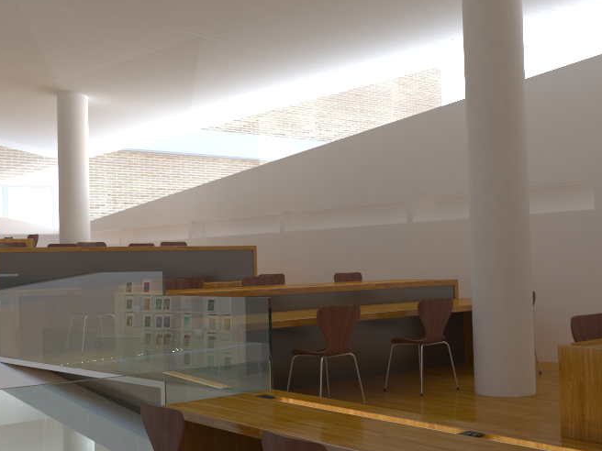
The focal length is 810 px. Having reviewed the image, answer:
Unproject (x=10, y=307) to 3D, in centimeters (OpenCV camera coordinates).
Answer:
(-264, 75, 729)

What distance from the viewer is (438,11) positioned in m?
7.68

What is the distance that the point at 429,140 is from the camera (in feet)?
28.5

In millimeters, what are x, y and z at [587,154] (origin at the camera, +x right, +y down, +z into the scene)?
(2542, -630, 7327)

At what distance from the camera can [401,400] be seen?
5691 mm

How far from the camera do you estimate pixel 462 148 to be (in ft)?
27.5

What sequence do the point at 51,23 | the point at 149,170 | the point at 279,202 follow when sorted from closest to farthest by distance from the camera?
the point at 51,23
the point at 279,202
the point at 149,170

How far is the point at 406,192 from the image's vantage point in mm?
8951

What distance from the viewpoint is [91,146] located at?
49.2 ft

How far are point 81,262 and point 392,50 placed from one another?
4011mm

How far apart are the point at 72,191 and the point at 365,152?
4.34m

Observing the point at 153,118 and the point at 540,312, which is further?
the point at 153,118

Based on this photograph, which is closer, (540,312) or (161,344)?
(161,344)

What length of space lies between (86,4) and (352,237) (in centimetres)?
395

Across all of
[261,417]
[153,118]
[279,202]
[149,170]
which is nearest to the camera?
[261,417]

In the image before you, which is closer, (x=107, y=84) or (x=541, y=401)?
(x=541, y=401)

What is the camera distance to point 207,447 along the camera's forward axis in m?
4.45

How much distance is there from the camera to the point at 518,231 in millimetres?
5798

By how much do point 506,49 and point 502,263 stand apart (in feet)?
4.97

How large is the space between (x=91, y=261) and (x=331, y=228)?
2.97m

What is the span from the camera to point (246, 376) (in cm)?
474

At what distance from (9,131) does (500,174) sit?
10.8 meters

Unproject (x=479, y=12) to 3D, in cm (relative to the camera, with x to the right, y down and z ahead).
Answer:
(128, -153, 590)
